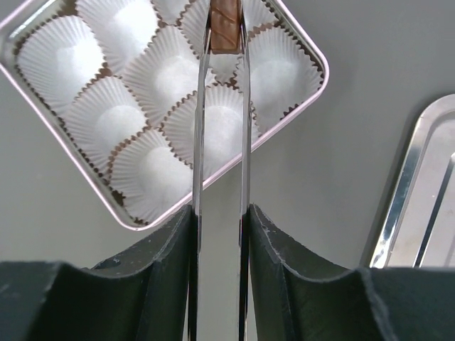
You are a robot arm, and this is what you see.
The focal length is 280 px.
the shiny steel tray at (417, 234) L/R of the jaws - Right.
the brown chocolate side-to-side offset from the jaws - Right by 3 mm.
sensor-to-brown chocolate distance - 140 mm.
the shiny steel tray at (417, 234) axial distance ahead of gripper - 30 mm.
